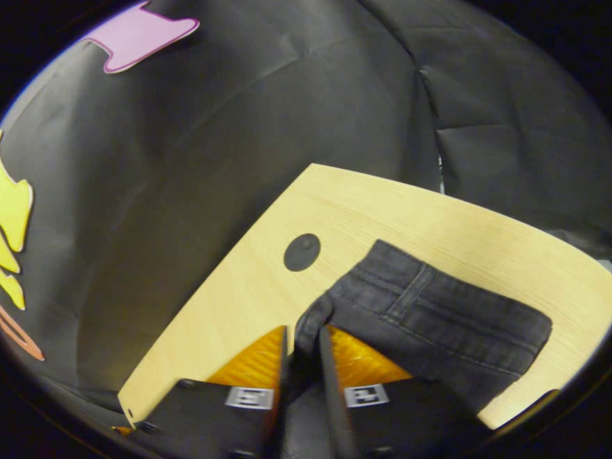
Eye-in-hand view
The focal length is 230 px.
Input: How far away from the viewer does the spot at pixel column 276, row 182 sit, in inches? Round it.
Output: 16 inches
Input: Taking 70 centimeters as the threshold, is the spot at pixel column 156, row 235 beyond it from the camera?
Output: No
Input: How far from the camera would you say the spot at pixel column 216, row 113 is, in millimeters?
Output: 272 millimeters
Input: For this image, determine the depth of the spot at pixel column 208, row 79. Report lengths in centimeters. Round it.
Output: 23 centimeters
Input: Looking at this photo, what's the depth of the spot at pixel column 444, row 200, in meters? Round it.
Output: 0.20 meters
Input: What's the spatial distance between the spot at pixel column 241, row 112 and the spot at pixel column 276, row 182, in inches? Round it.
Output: 6 inches
